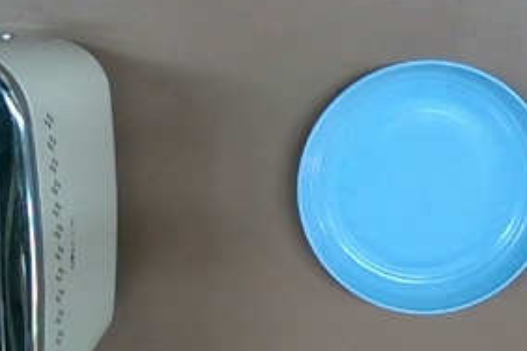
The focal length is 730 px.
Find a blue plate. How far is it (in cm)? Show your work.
Pixel: (427, 191)
Edge pixels: (335, 277), (518, 95)
Span in the image = √((518 - 335)² + (277 - 95)²) = 258 px
True span ≈ 19.9 cm
Depth = focal length × true span / span in the image = 730 × 19.9 / 258 = 56.3 cm
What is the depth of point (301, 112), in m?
0.569
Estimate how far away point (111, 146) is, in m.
0.542
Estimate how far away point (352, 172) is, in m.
0.567
